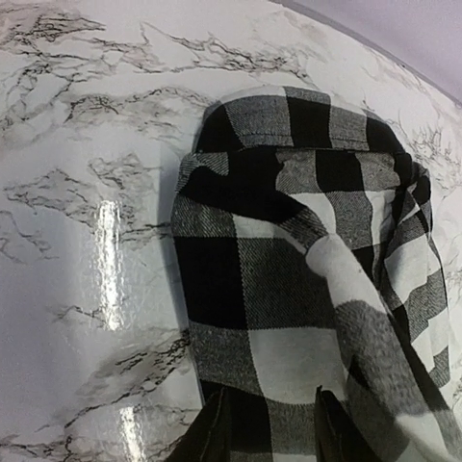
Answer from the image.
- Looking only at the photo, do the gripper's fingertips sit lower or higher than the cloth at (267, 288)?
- lower
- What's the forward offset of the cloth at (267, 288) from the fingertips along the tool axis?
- roughly 5.8cm
